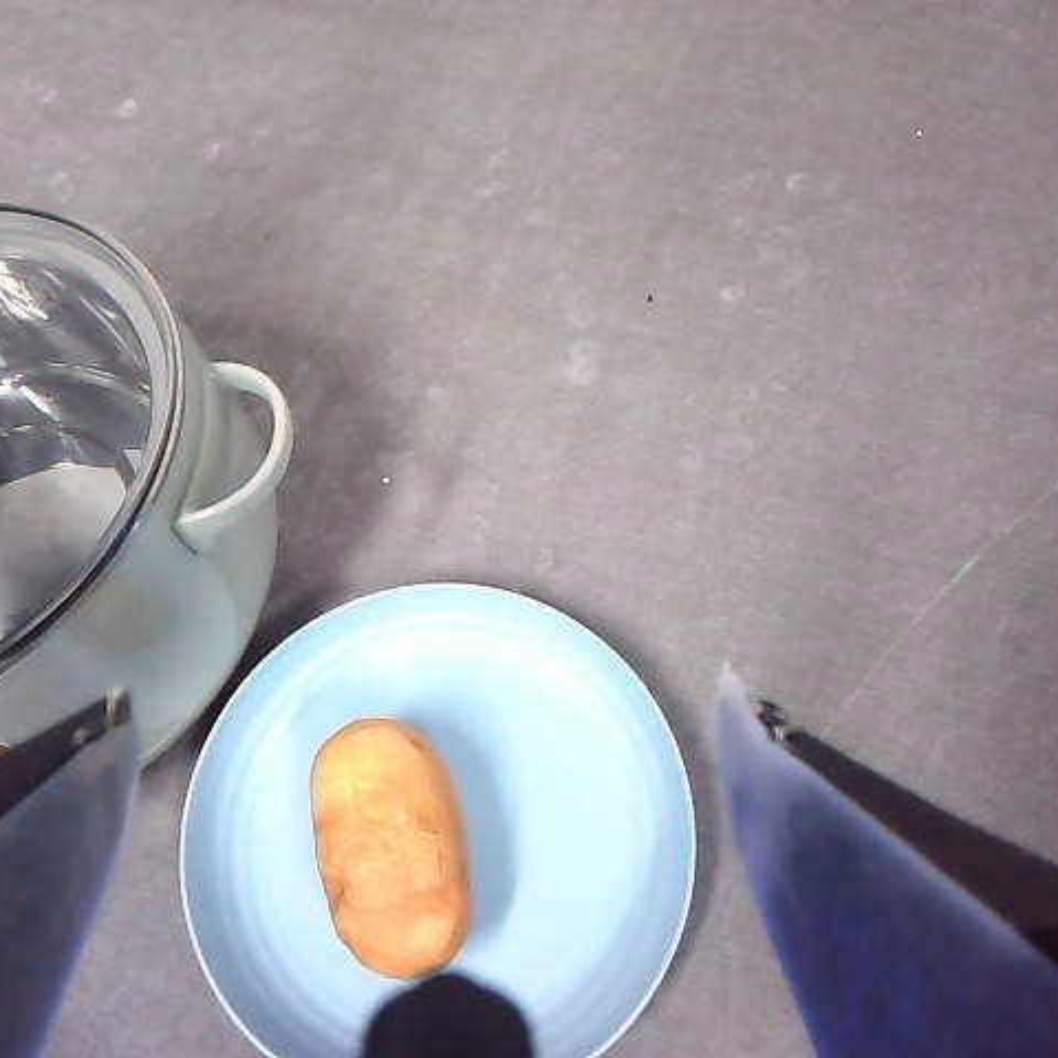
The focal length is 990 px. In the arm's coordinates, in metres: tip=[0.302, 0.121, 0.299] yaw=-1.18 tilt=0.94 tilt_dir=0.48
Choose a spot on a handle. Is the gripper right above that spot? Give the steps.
Handle: pixel (201, 527)
Going straight down, the gripper lands at: (518, 1002)
Offset right in the image ≈ -0.102 m
Offset up in the image ≈ 0.141 m
Image right, in the arm's axes = (cos(yaw), sin(yaw)) = (cos(-1.18), sin(-1.18)) = (0.381, -0.925)
Image up, in the arm's axes = (-sin(yaw), cos(yaw)) = (0.925, 0.381)
Move = offset right × image right + offset up × image up = -0.102 × (0.381, -0.925) + 0.141 × (0.925, 0.381) = (0.092, 0.148) m
Target = tip + move = (0.302, 0.121) + (0.092, 0.148) = (0.394, 0.269) m
Distance to move = √(0.092² + 0.148²) = 0.174 m
Lined up (within 0.02 m)? 0.174 ≥ 0.02, so no
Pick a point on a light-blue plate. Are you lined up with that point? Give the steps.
Light-blue plate: pixel (554, 739)
Going straight down, the gripper lands at: (518, 1002)
Offset right in the image ≈ 0.020 m
Offset up in the image ≈ 0.098 m
Image right, in the arm's axes = (cos(yaw), sin(yaw)) = (cos(-1.18), sin(-1.18)) = (0.381, -0.925)
Image up, in the arm's axes = (-sin(yaw), cos(yaw)) = (0.925, 0.381)
Move = offset right × image right + offset up × image up = 0.020 × (0.381, -0.925) + 0.098 × (0.925, 0.381) = (0.098, 0.019) m
Target = tip + move = (0.302, 0.121) + (0.098, 0.019) = (0.400, 0.140) m
Distance to move = √(0.098² + 0.019²) = 0.100 m
Lined up (within 0.02 m)? 0.100 ≥ 0.02, so no
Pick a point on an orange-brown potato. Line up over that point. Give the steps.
Orange-brown potato: pixel (417, 871)
Going straight down, the gripper lands at: (518, 1002)
Offset right in the image ≈ -0.031 m
Offset up in the image ≈ 0.035 m
Image right, in the arm's axes = (cos(yaw), sin(yaw)) = (cos(-1.18), sin(-1.18)) = (0.381, -0.925)
Image up, in the arm's axes = (-sin(yaw), cos(yaw)) = (0.925, 0.381)
Move = offset right × image right + offset up × image up = -0.031 × (0.381, -0.925) + 0.035 × (0.925, 0.381) = (0.021, 0.042) m
Target = tip + move = (0.302, 0.121) + (0.021, 0.042) = (0.323, 0.163) m
Distance to move = √(0.021² + 0.042²) = 0.047 m
Lined up to begin with (within 0.02 m)? 0.047 ≥ 0.02, so no
